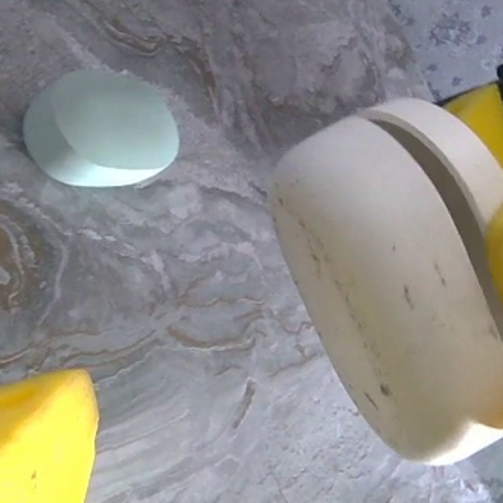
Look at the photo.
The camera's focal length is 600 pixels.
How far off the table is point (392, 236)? about 5.7 inches
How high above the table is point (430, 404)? about 5.5 inches
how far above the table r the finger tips about 4.8 inches
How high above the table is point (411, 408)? about 5.3 inches
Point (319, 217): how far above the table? about 5.3 inches
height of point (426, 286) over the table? about 5.8 inches
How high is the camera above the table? about 7.1 inches
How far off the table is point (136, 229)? about 0.0 inches
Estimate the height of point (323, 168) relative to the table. about 5.5 inches
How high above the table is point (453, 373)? about 5.7 inches
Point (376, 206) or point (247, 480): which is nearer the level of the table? point (247, 480)
